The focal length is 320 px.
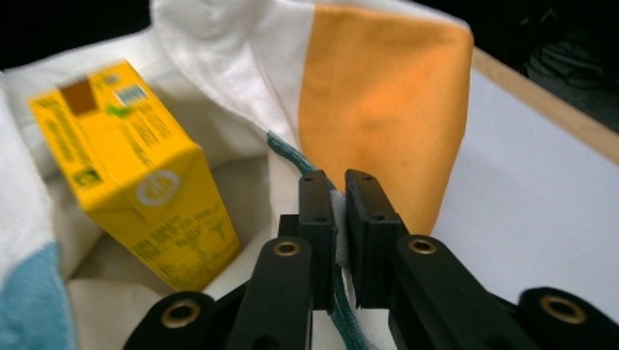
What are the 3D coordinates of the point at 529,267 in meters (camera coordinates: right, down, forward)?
(0.135, 0.056, 0.193)

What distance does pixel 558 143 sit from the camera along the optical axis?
0.25 meters

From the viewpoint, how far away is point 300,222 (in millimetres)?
79

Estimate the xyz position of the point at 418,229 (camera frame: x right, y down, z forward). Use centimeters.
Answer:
(5.2, 2.5, 14.9)

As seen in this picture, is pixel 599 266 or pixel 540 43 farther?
pixel 540 43

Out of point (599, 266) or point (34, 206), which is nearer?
point (34, 206)

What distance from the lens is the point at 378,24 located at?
15.1 cm

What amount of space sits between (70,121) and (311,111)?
0.344ft

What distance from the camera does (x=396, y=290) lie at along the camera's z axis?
2.88 inches

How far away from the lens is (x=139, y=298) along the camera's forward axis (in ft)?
0.54

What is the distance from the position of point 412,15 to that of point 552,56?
1712mm

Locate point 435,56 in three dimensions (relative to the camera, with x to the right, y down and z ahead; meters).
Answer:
(0.060, -0.056, 0.147)

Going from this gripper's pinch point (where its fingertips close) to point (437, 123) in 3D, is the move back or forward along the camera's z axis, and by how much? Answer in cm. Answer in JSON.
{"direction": "forward", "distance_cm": 3.5}

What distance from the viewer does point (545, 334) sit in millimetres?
53

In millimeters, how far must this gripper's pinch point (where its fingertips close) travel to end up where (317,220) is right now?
33

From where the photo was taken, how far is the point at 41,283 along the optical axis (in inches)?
3.19

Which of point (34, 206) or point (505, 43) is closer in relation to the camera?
point (34, 206)

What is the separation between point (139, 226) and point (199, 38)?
0.09 meters

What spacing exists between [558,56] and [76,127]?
6.095 ft

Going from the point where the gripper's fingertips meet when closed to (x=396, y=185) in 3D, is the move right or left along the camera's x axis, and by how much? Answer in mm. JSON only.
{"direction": "right", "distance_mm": 33}

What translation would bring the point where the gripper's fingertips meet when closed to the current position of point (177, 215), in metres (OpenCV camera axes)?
(-0.059, 0.007, 0.009)

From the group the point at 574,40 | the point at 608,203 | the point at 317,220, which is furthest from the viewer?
the point at 574,40

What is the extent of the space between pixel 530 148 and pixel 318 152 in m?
0.19

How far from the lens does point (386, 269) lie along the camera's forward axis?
79 mm

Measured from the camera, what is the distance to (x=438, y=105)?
0.482 ft

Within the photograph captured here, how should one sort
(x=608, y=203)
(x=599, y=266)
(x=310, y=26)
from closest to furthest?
(x=310, y=26) < (x=599, y=266) < (x=608, y=203)

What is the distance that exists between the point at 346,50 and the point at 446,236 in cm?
13.1
